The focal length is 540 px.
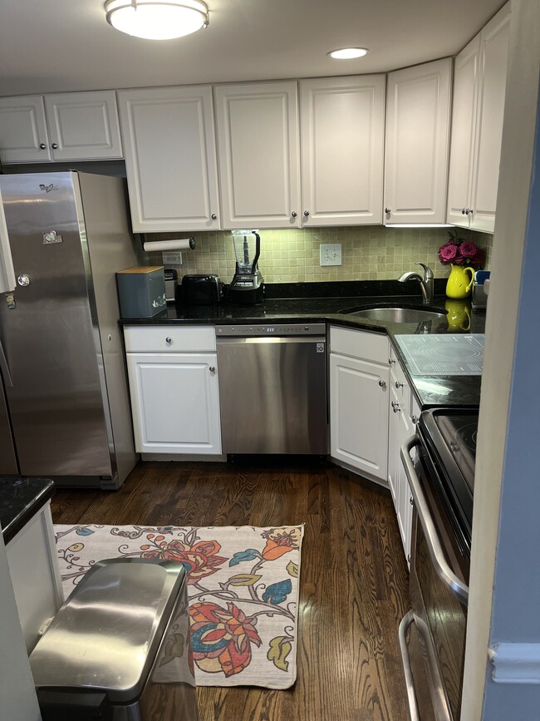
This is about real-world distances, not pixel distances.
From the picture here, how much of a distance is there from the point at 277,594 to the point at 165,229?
204 centimetres

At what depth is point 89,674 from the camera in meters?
1.07

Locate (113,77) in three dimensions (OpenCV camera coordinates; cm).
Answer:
(-78, -141, 271)

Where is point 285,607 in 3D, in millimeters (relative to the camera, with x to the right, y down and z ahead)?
(59, 949, 2086)

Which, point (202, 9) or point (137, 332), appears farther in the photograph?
point (137, 332)

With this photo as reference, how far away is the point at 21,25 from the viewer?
1931 mm

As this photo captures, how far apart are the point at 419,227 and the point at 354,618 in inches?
84.5

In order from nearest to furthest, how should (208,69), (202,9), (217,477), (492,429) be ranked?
(492,429) → (202,9) → (208,69) → (217,477)

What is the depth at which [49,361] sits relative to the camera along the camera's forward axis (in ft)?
9.30

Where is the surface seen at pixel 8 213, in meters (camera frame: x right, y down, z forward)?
(-1.27, -0.72, 2.64)

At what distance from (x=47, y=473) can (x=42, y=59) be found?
2.06 metres

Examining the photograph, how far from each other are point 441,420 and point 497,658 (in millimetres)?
772

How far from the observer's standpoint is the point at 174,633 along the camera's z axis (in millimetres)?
1302

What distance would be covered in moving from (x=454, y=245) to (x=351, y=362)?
37.2 inches

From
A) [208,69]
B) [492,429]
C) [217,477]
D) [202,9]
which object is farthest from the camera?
[217,477]

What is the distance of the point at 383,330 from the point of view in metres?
2.58

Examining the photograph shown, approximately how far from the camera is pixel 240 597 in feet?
7.06

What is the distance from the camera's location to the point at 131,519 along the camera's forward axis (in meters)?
2.76

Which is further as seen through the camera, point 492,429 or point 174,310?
point 174,310

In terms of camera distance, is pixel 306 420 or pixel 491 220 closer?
pixel 491 220

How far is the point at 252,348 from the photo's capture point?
2.97 metres

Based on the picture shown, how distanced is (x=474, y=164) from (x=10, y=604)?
2.33 meters

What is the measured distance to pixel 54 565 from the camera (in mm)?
1308
